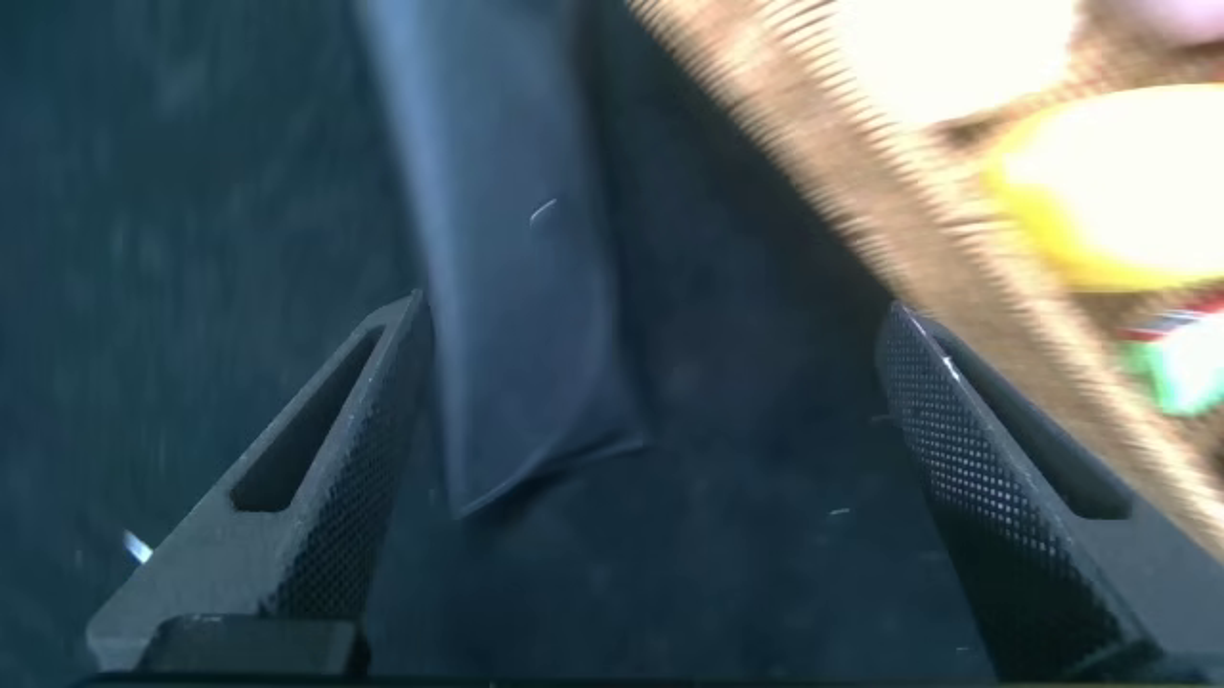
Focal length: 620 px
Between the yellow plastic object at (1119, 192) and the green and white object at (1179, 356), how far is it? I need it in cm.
7.9
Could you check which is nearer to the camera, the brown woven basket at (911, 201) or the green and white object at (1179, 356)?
brown woven basket
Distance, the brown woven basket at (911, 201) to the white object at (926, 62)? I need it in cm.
3.8
